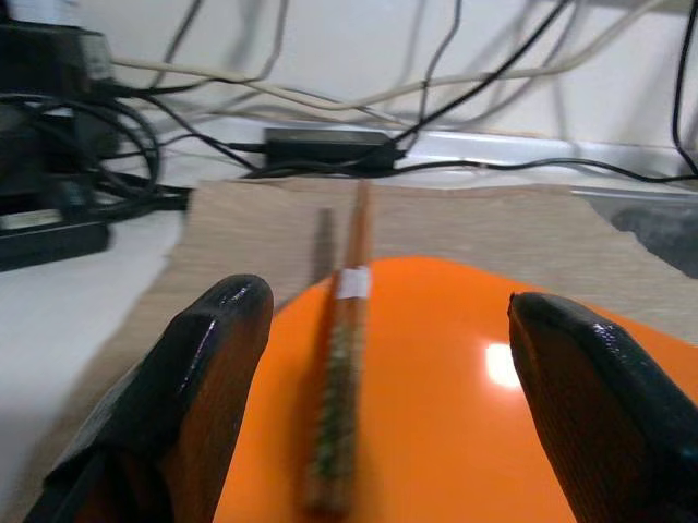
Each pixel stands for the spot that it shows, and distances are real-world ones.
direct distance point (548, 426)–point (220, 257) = 0.218 meters
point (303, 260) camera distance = 0.265 meters
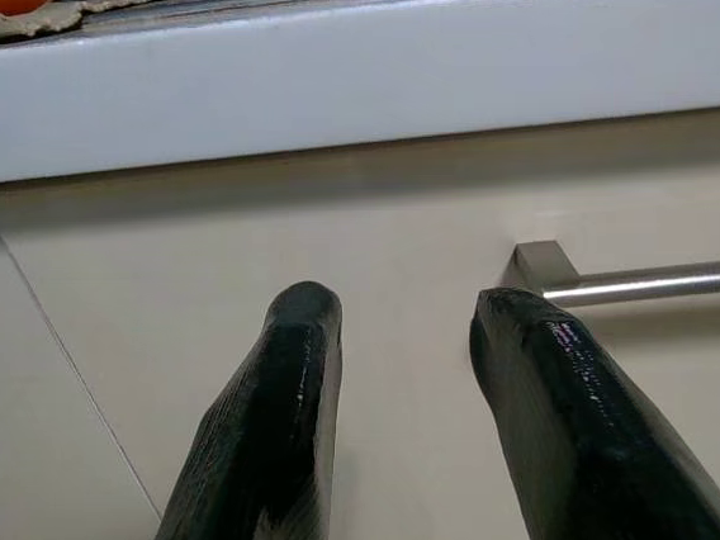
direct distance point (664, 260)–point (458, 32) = 0.116 meters
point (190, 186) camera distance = 0.174 meters
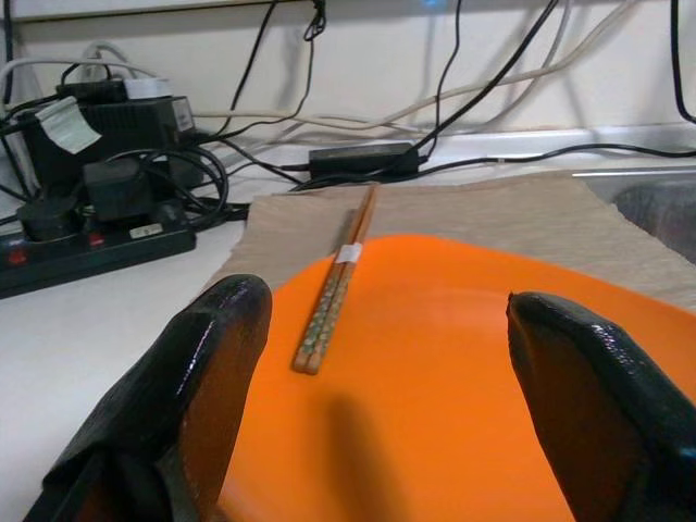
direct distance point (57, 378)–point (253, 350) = 0.212 meters
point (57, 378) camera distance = 0.244 meters
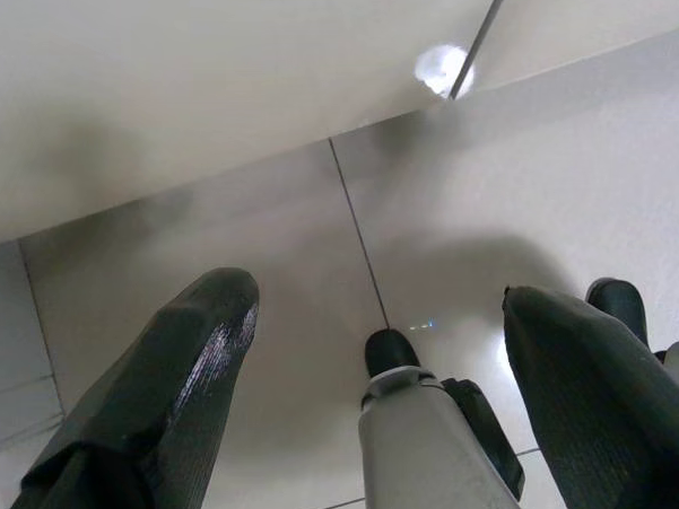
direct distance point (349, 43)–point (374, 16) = 0.034 meters
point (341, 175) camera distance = 0.655 meters
